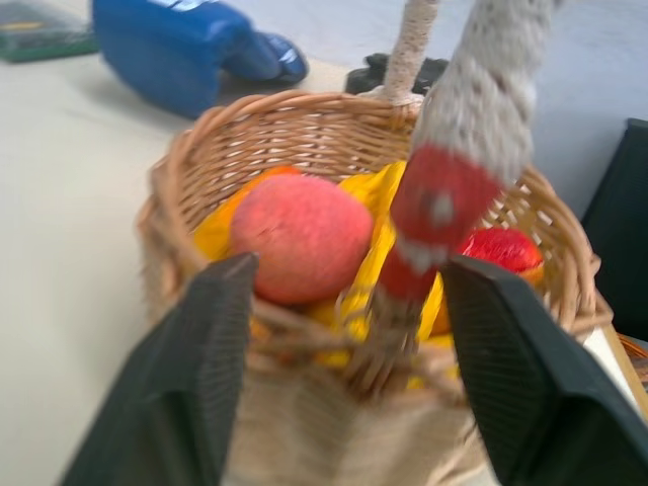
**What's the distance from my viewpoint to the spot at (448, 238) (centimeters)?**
The spot at (448, 238) sits 8.2cm from the camera.

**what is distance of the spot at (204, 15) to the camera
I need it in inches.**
The camera is separated from the spot at (204, 15) by 13.8in.

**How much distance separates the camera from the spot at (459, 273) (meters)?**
The depth of the spot at (459, 273) is 0.087m.

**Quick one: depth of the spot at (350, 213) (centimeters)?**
The spot at (350, 213) lies at roughly 18.3cm from the camera.

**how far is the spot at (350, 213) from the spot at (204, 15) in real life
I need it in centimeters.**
Going straight from the spot at (204, 15) to the spot at (350, 213) covers 27.8cm.

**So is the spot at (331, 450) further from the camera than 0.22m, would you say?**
No.

